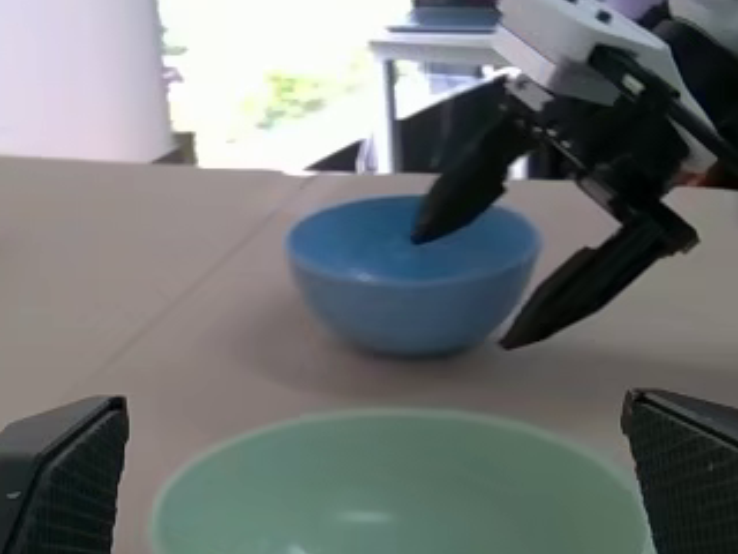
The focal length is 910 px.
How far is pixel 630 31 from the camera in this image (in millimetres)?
358

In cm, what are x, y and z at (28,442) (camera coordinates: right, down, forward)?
(-3.1, 1.5, 8.0)

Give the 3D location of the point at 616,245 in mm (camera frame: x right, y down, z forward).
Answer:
(102, -12, 388)

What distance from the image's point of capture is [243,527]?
29.7 cm

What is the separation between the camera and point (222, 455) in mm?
293

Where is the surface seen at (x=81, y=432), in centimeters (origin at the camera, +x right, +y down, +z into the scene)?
(-2.8, 1.5, 8.7)

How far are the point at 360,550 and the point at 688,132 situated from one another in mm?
199

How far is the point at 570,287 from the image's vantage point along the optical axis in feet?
1.332

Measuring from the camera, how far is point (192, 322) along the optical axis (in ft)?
1.714

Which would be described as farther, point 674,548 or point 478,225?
point 478,225

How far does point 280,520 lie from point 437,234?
19.9cm

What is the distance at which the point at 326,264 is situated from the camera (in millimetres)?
526

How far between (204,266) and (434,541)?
0.340 m

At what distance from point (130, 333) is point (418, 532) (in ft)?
0.863

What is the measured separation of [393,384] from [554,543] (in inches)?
6.80

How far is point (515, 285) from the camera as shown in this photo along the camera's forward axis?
441mm

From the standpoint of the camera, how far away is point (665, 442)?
0.097 metres

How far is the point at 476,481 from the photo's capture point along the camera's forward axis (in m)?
0.299

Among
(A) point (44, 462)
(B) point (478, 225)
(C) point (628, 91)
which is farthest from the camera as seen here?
(B) point (478, 225)

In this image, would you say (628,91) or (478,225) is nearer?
(628,91)

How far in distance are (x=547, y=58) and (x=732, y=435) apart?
0.290 meters

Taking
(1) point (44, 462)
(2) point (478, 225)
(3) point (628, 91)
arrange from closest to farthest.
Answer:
(1) point (44, 462), (3) point (628, 91), (2) point (478, 225)
